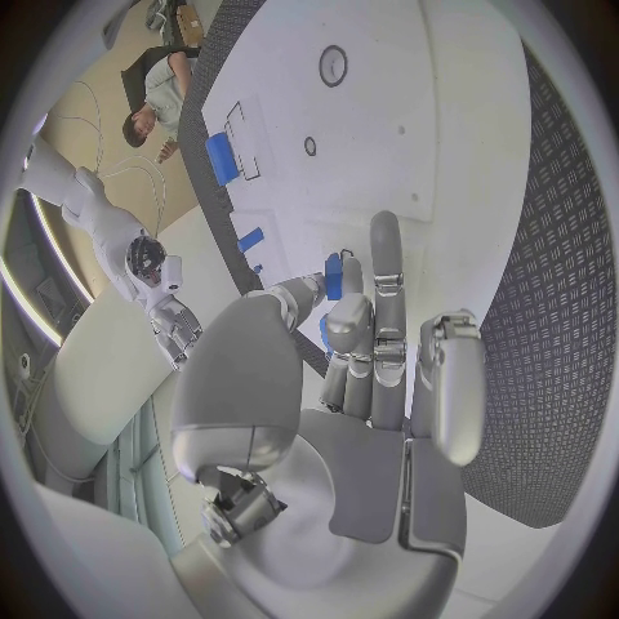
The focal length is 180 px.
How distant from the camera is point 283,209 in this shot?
183mm

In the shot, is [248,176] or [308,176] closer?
[308,176]

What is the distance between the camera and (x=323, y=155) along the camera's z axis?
4.12 inches

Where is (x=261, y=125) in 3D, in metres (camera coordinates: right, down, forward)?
(-0.049, -0.144, 0.126)

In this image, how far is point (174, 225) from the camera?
1.03m

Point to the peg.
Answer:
(334, 275)

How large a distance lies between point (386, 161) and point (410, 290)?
7.2cm

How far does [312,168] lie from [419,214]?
0.08 m

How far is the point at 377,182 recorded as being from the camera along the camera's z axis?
0.09m

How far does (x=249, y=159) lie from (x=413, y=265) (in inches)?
6.74

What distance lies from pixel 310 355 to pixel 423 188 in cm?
39.0

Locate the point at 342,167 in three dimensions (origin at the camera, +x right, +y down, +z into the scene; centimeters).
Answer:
(2.0, -7.8, 10.0)

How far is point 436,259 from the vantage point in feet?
0.30

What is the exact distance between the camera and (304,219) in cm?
16.5

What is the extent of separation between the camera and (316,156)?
10.9 centimetres

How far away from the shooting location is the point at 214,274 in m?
1.42

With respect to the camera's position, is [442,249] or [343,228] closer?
[442,249]

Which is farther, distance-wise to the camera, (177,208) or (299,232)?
(177,208)
